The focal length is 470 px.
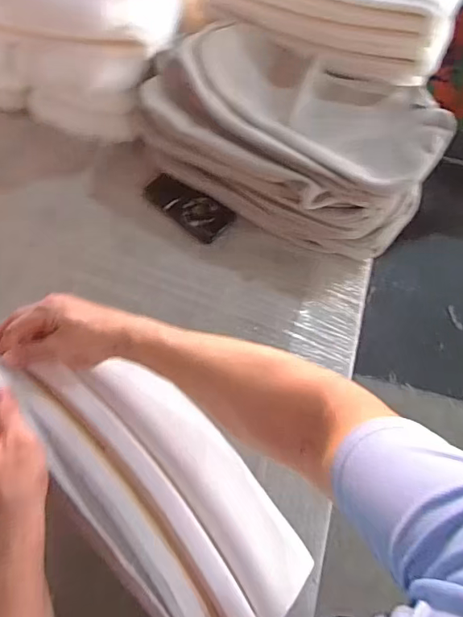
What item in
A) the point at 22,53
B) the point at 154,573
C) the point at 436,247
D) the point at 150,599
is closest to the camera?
the point at 150,599

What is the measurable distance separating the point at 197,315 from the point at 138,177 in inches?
11.71

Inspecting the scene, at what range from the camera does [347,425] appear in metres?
0.404

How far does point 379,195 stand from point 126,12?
486 mm

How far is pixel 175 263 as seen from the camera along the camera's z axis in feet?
2.658

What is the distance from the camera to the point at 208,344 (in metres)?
0.483

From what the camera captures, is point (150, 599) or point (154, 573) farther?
point (154, 573)

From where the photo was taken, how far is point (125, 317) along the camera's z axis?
50.5 cm

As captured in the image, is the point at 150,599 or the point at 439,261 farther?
the point at 439,261

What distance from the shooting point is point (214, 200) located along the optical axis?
2.744 ft

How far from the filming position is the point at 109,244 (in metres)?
0.821

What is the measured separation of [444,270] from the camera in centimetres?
162.0

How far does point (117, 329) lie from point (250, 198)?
405mm

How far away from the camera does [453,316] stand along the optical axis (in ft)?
5.282

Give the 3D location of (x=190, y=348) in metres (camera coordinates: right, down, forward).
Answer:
(-0.041, 0.037, 0.480)

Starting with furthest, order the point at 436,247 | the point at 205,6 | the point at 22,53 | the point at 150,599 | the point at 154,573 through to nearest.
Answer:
the point at 436,247
the point at 205,6
the point at 22,53
the point at 154,573
the point at 150,599

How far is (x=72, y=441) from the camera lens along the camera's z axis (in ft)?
1.652

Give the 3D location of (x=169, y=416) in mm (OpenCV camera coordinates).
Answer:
(-72, 120, 564)

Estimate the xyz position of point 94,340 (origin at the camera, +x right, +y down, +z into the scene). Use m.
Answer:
(-0.140, 0.030, 0.488)

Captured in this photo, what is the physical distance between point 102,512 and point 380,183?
0.543m

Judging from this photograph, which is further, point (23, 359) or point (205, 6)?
point (205, 6)

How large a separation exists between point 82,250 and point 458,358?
1.282 metres

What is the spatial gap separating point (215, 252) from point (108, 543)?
48.3 cm
